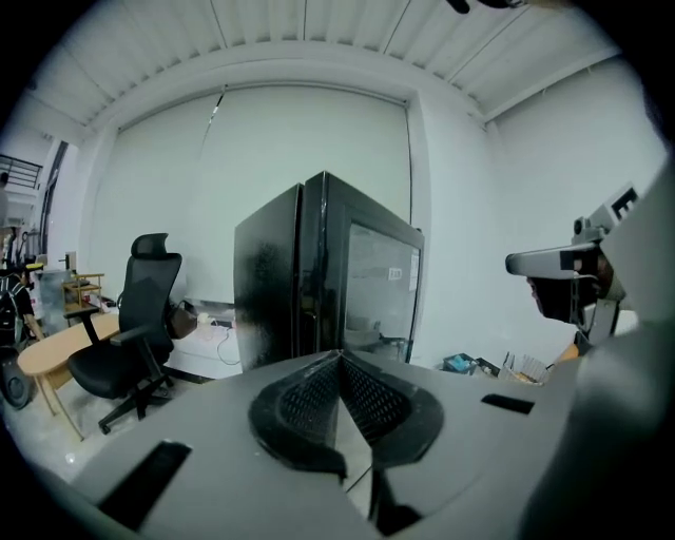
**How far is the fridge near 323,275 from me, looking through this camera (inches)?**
About 5.8 in from the camera.

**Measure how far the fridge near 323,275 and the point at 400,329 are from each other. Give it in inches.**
Approximately 9.5 in.

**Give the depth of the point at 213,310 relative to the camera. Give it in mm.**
1034 mm or so.

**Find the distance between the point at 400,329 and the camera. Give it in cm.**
About 30.4 cm from the camera.

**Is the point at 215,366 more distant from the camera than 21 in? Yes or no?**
yes

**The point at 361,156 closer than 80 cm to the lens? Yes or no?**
no

